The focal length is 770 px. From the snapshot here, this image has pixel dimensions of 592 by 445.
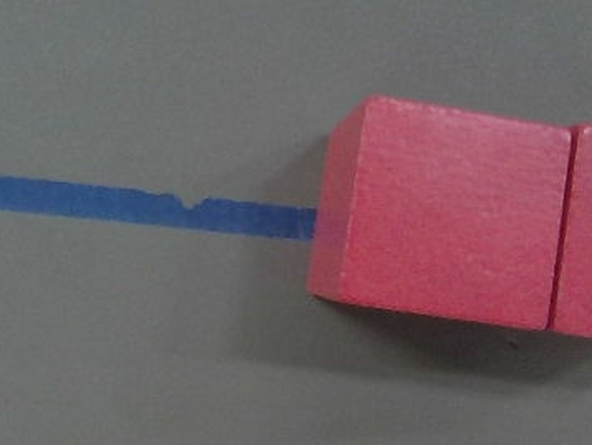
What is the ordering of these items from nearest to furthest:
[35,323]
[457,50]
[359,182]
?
[359,182] < [35,323] < [457,50]

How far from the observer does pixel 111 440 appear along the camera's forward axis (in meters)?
0.218

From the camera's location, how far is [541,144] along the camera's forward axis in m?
0.186

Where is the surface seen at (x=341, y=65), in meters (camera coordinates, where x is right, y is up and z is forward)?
(0.013, 0.047, 0.234)

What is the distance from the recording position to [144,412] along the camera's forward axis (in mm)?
220

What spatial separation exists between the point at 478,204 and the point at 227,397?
0.093 m

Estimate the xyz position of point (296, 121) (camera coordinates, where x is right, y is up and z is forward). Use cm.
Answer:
(0.0, 3.0, 23.1)

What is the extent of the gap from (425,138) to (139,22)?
0.096 m

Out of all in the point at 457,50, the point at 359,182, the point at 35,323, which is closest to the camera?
the point at 359,182

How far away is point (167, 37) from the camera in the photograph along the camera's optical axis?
0.743 ft

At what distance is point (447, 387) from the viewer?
0.233 meters

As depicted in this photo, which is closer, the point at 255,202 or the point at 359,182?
the point at 359,182

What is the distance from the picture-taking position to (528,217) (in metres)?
0.184

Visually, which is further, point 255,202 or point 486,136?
point 255,202

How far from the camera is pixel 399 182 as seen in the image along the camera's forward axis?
181mm

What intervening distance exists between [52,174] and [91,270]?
30 millimetres

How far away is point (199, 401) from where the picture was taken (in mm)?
222

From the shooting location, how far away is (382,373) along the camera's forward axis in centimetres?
23.1

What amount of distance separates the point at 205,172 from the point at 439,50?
0.263ft

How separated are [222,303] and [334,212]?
48 mm

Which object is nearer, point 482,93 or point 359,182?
point 359,182

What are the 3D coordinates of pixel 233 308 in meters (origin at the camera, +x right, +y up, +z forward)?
(-0.018, -0.025, 0.225)

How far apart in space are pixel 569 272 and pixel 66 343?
0.447 ft
